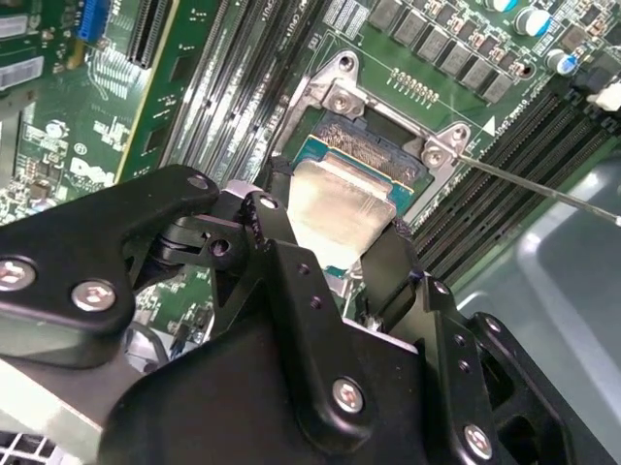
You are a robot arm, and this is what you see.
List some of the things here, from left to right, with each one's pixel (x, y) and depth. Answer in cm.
green expansion card: [36, 44]; 11.3 cm
blue connector: [92, 26]; 13.3 cm
green motherboard: [116, 90]; 15.3 cm

